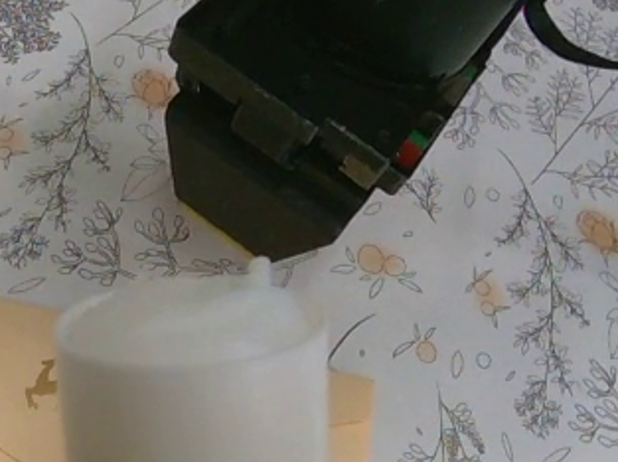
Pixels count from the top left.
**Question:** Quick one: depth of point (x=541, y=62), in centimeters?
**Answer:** 40.2

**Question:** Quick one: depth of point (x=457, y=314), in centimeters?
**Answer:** 31.2

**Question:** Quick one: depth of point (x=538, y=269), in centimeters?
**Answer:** 33.4

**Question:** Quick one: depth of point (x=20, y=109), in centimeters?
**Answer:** 30.8

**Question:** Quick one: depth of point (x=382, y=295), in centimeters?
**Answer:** 30.7

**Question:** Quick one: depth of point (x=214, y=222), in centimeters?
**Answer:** 23.8

